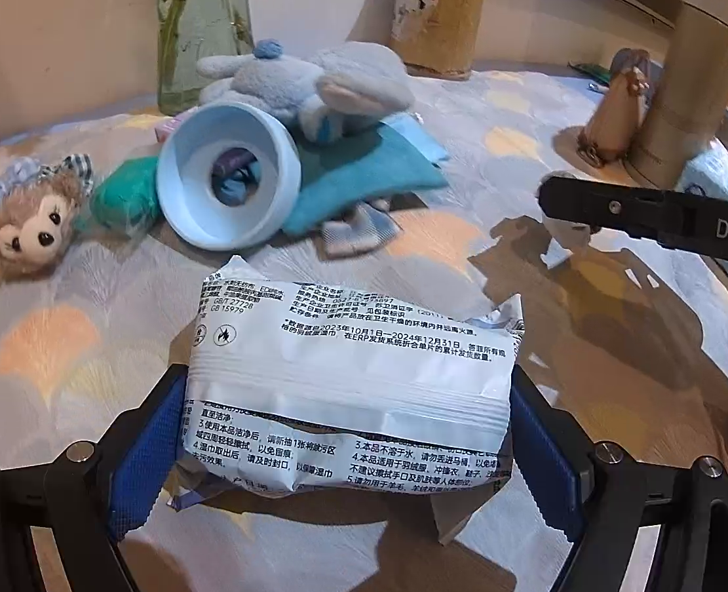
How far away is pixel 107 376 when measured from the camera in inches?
5.11

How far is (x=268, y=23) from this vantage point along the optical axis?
32.2cm

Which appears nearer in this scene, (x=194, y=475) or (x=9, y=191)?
(x=194, y=475)

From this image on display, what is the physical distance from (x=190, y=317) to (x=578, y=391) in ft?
0.538

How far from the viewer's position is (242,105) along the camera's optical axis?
0.156m

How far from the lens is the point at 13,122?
249 millimetres

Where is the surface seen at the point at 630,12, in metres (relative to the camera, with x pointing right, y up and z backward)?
(0.541, 0.534, -0.511)

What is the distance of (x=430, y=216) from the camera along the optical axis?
0.212m

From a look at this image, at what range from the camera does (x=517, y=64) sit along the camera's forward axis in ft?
1.584

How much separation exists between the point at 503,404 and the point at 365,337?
0.128 ft

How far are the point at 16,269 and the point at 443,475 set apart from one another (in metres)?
0.202

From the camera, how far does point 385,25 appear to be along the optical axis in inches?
14.92

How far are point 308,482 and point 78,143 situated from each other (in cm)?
29.4

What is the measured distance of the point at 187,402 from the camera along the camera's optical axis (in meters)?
0.091

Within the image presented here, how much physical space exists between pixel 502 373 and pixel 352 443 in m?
0.041

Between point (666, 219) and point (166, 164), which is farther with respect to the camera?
point (166, 164)

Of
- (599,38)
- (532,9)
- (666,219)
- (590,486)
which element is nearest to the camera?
(590,486)

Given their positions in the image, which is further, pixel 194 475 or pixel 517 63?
pixel 517 63

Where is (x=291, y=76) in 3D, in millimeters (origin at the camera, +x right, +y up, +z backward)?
(-36, 110, -179)

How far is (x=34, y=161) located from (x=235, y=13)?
8.29 inches

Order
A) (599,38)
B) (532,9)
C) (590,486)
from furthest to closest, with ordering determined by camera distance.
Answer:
(599,38) → (532,9) → (590,486)

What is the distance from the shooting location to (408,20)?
331 mm

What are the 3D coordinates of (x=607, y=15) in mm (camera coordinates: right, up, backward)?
(458, 492, -498)
